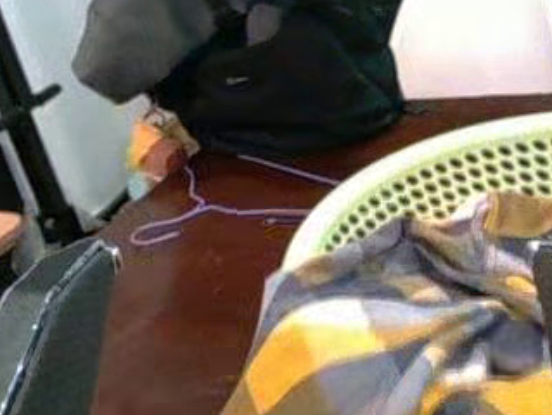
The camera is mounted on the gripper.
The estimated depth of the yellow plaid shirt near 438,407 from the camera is 24.6 centimeters.
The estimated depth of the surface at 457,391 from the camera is 25.8 centimeters.
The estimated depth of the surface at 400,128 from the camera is 77.2 centimeters.
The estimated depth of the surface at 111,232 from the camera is 69.7 centimeters.
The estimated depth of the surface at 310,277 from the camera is 37.6 centimeters.
